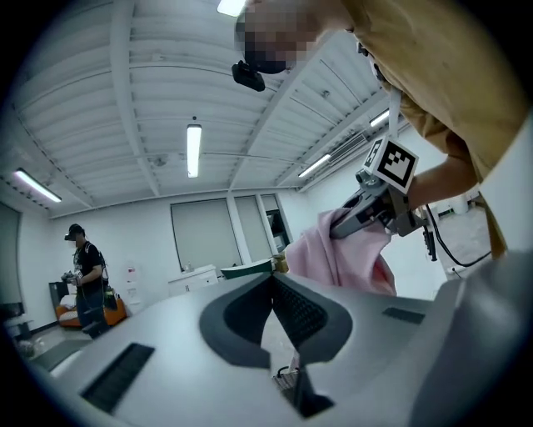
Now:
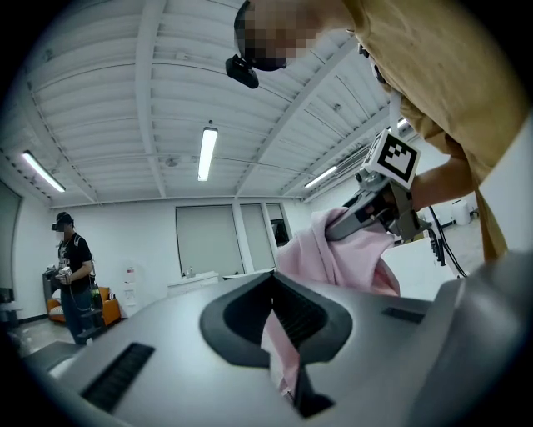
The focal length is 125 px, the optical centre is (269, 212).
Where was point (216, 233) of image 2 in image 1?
[211, 228]
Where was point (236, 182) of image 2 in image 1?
[228, 175]
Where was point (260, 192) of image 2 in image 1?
[253, 184]
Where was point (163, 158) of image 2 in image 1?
[152, 158]
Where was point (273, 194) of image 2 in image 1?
[267, 185]
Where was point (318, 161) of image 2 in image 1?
[310, 149]
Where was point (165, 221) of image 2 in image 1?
[161, 219]
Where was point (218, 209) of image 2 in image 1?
[213, 203]
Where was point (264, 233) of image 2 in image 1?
[260, 224]
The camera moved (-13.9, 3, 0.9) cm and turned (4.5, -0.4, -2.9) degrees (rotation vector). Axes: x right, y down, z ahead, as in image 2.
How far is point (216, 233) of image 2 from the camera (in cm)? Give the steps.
Match in image 1: (211, 228)
Lens distortion: small
Corrected for the turn = (211, 228) rotated by (-4.5, 0.4, 2.9) degrees = (210, 235)
Disparity in x = 210 - 216 = -6 px, too small to triangulate
Depth ≈ 319.2 cm
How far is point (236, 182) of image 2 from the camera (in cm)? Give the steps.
Match in image 1: (228, 175)
Lens distortion: small
Corrected for the turn = (228, 175) rotated by (-4.5, 0.4, 2.9) degrees = (231, 184)
Disparity in x = 231 - 236 = -5 px, too small to triangulate
Depth ≈ 319.3 cm
